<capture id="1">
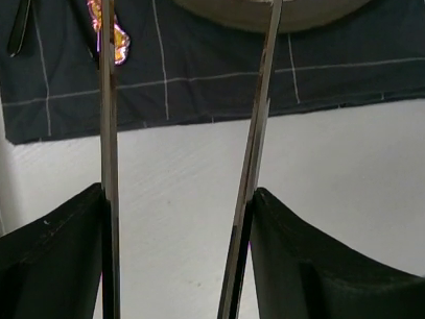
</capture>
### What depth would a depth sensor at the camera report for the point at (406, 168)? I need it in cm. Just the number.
31.7

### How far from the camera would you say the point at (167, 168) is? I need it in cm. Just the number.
32.5

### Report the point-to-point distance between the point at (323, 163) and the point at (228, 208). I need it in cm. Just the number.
8.2

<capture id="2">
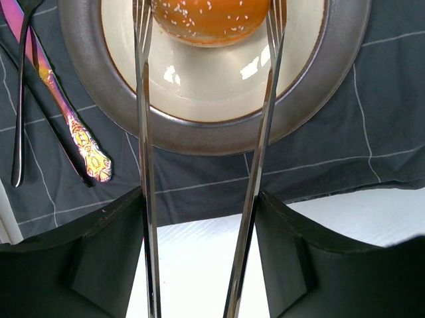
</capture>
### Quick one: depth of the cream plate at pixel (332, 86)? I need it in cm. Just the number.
18.2

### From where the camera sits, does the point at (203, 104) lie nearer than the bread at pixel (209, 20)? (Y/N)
N

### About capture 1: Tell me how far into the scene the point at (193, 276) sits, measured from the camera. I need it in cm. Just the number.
33.8

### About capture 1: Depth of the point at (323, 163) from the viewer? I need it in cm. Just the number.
31.9

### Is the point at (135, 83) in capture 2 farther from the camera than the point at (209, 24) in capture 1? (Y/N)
N

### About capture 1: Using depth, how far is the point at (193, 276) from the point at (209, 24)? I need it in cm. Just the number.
20.0

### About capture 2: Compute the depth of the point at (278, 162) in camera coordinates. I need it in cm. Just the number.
21.5

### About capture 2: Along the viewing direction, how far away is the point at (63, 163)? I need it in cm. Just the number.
23.9

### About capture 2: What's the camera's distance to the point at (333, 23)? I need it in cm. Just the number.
18.1

